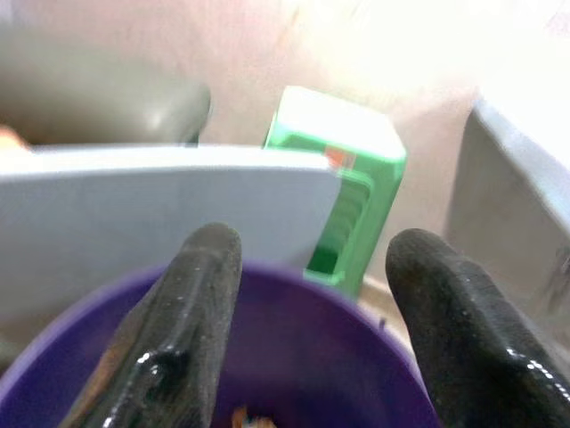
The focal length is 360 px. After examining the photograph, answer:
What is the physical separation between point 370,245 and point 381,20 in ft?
1.709

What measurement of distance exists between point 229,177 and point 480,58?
2.455 ft

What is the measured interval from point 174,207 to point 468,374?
31.1 cm

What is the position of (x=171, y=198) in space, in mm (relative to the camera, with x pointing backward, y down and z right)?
(-332, -17, -109)

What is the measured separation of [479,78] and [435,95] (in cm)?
9.9

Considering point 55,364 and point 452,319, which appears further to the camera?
point 55,364

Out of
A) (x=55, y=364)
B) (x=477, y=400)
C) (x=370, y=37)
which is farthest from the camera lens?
(x=370, y=37)

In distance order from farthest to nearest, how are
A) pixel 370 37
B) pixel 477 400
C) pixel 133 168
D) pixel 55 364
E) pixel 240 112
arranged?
pixel 240 112 → pixel 370 37 → pixel 133 168 → pixel 55 364 → pixel 477 400

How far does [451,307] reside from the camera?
0.067 meters

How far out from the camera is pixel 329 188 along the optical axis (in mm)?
450

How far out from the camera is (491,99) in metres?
0.724

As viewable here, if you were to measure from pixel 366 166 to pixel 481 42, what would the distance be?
1.435 ft

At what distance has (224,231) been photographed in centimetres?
9.4

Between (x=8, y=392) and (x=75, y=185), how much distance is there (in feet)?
0.492

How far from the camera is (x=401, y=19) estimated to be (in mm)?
811

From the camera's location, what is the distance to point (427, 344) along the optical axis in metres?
0.078

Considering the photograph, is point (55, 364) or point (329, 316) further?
point (329, 316)

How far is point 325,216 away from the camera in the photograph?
0.472 meters

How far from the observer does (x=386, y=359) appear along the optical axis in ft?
0.991

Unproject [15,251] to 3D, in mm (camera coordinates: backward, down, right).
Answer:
(-280, 27, -215)

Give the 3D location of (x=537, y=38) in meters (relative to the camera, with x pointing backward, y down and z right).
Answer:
(-0.780, -0.392, 0.549)

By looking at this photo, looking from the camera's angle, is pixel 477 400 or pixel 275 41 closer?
pixel 477 400

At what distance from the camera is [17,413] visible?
197 millimetres
